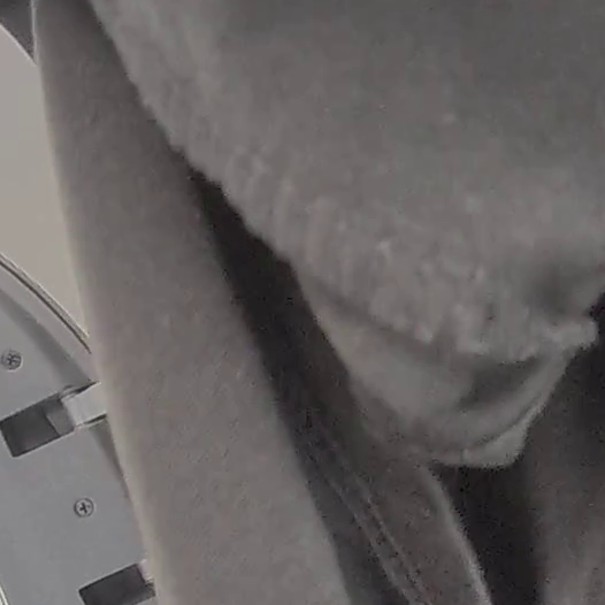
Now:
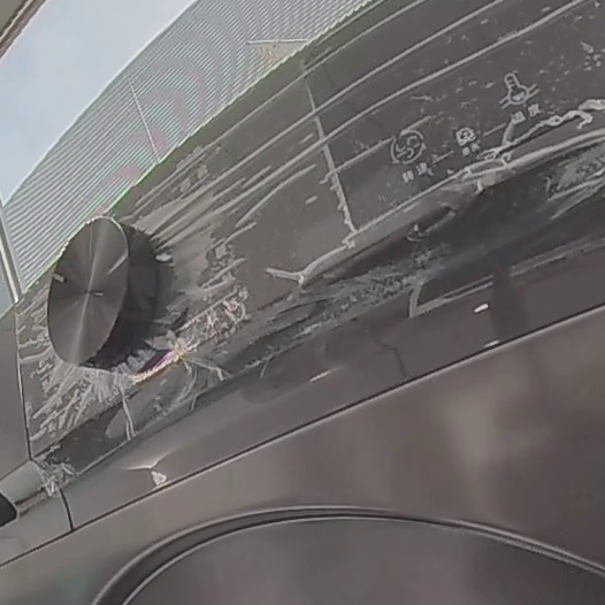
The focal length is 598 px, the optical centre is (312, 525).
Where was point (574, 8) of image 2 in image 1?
out of view
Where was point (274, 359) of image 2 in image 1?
out of view
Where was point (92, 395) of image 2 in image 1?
out of view
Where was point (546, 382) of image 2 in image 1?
out of view
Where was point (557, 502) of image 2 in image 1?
out of view
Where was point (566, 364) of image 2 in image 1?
out of view
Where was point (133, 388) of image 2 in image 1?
out of view
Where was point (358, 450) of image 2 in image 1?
out of view
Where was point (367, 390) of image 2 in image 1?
out of view
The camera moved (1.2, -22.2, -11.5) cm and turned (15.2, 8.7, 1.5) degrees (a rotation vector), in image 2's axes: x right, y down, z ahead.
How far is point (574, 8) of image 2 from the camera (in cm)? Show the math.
In image 1: out of view, so can't triangulate
Depth by eye ≈ 11.9 cm
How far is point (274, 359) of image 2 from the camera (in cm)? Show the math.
In image 1: out of view, so can't triangulate
Depth by eye ≈ 19.2 cm
